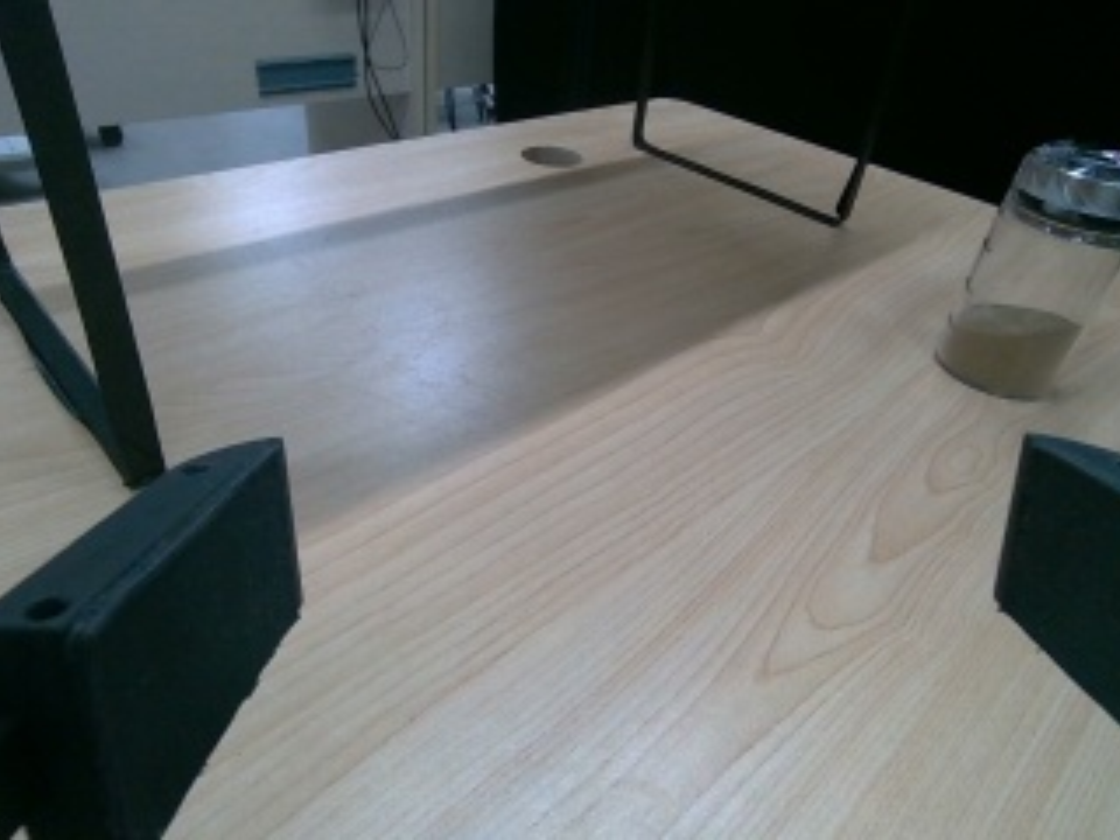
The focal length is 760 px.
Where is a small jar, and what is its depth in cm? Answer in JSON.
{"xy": [1041, 264], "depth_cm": 40.5}
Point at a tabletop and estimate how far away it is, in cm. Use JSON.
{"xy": [526, 526], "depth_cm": 32.2}
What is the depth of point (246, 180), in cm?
61.1
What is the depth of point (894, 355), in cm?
47.4
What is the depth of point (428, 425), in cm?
37.4
